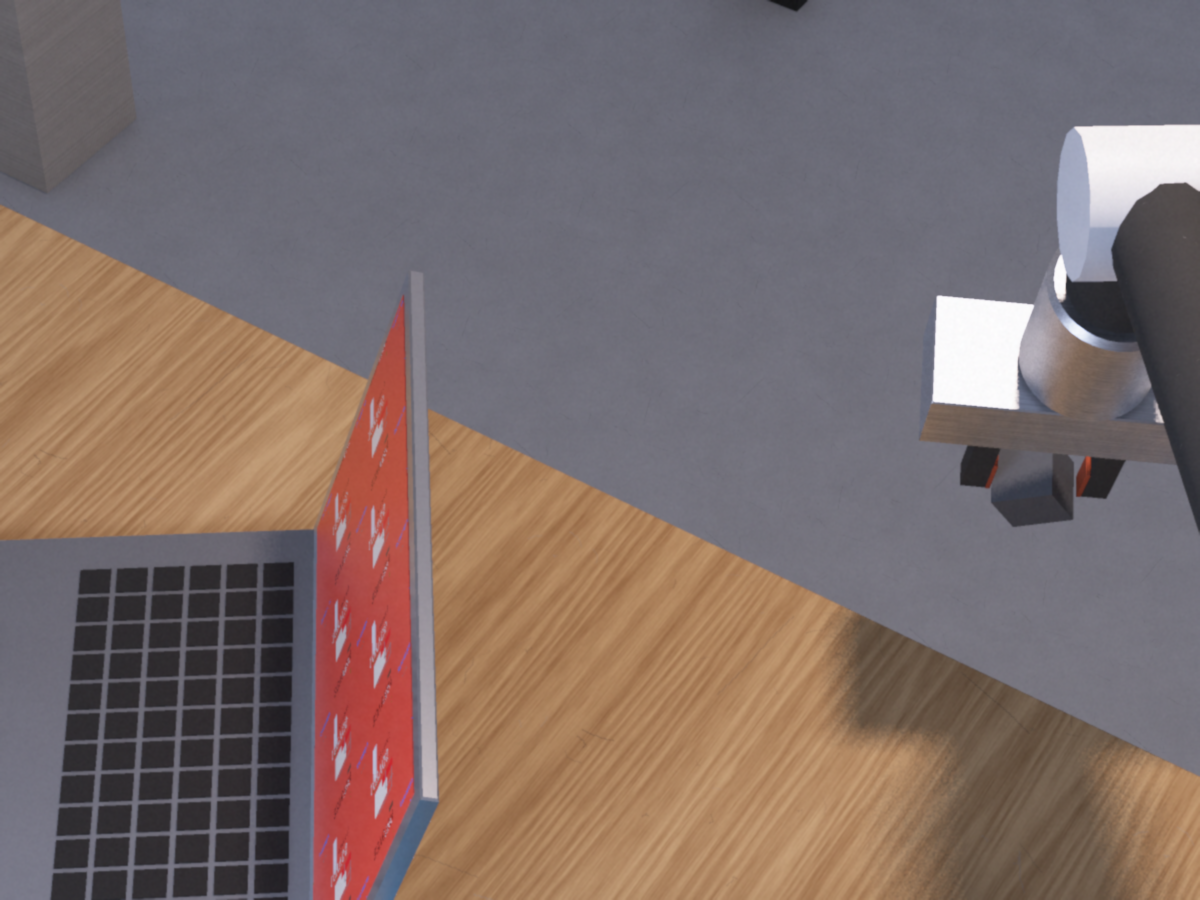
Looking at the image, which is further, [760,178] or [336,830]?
[760,178]

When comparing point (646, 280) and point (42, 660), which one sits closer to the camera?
point (42, 660)

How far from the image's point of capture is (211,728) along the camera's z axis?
1.331m

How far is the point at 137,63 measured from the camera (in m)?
3.157

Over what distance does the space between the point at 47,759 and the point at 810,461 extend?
150.4 cm

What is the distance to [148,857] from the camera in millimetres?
1277

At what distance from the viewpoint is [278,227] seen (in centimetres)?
296.4

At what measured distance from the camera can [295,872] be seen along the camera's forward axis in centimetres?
127.4

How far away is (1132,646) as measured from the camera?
2.573 m

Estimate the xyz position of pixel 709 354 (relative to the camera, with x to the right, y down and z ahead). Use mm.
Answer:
(116, -101, 2838)

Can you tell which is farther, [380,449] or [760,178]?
[760,178]

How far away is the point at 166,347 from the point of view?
1.534 m

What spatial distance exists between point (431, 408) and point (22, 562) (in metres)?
1.381

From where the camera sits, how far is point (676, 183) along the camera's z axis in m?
3.027

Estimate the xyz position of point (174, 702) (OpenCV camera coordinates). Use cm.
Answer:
(-21.3, 12.6, 134.1)

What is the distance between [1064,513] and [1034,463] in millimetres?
31

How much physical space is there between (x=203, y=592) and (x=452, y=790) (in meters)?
0.177
